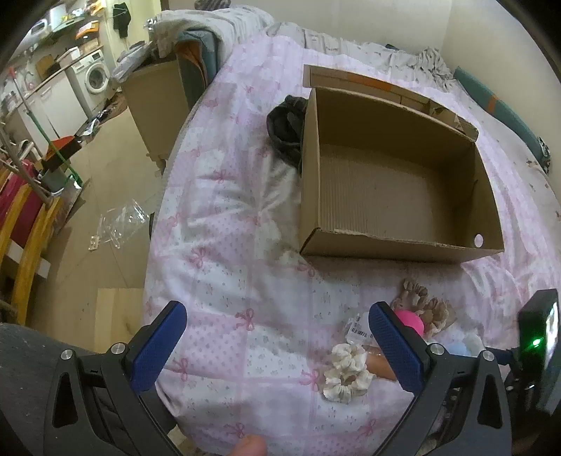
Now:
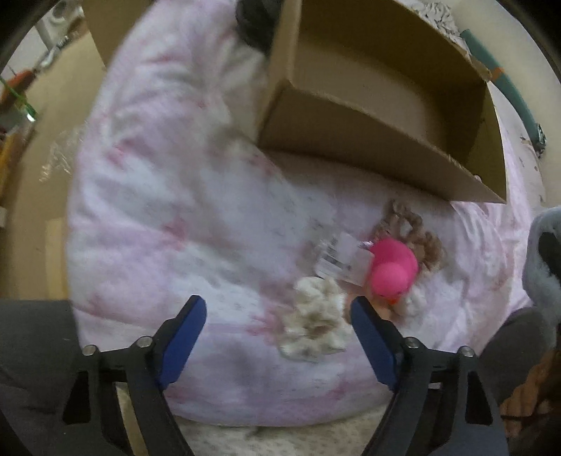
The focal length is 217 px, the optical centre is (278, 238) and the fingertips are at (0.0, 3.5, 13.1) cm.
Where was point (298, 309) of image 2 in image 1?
[334, 366]
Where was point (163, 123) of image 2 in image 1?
[229, 237]
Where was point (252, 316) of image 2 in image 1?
[302, 373]
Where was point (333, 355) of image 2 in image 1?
[362, 398]
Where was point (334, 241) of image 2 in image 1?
[358, 319]
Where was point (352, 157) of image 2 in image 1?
[368, 255]
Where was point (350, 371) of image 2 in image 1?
[376, 410]
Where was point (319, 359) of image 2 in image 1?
[351, 400]
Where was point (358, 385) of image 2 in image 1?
[384, 422]
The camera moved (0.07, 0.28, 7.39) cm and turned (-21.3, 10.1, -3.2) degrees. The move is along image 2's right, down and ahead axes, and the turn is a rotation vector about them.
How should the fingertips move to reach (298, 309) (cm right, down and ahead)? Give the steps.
Match in image 1: (334, 366)
Lens distortion: too large to triangulate
Depth by eye: about 13.2 cm
Right of the camera: about 1.3 cm
Down from the camera: about 4.5 cm
From the fingertips = (right, down, depth) - fingertips = (1.3, 4.5, 13.2) - (0.0, 3.5, 13.1) = (1.3, 1.0, 0.1) cm
Is that point where the fingertips would close? yes
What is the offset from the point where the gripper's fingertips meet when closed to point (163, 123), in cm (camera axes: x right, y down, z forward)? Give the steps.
Match in image 1: (229, 237)
Lens distortion: too large to triangulate
Depth by eye: about 14.0 cm
Right of the camera: about -9.4 cm
Down from the camera: about -9.4 cm
From the fingertips = (right, down, depth) - fingertips = (-9.4, -9.4, 14.0) - (0.0, 3.5, 13.1) = (-9.4, -12.9, 0.9) cm
Is that point where the fingertips would close? no
